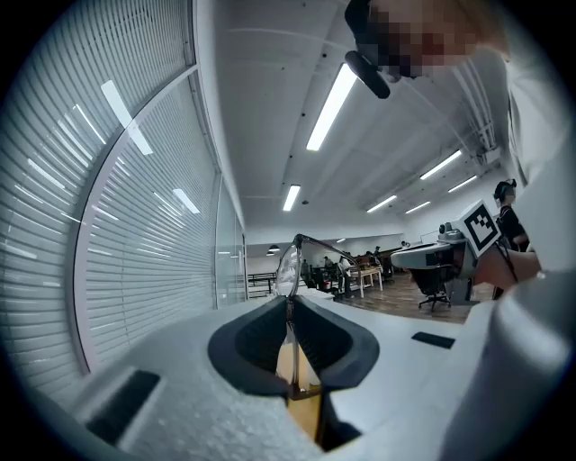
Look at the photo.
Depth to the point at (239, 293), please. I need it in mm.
approximately 2498 mm

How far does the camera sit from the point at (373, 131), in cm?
approximately 232.9 cm

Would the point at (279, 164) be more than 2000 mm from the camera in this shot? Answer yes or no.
yes

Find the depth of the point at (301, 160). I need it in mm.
approximately 3199 mm

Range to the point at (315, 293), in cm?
approximately 230.3 cm

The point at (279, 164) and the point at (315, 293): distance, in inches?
approximately 116.9 in

